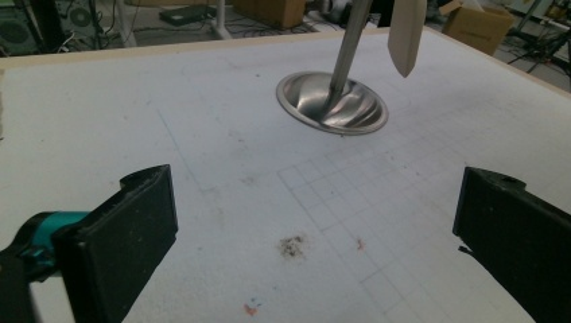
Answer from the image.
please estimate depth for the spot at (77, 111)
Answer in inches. 11.8
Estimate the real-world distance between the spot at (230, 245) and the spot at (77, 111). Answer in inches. 8.8
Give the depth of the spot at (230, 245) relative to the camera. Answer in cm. 21.7
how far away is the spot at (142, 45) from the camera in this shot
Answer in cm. 179.7
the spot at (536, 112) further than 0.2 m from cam yep
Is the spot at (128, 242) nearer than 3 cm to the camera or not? nope
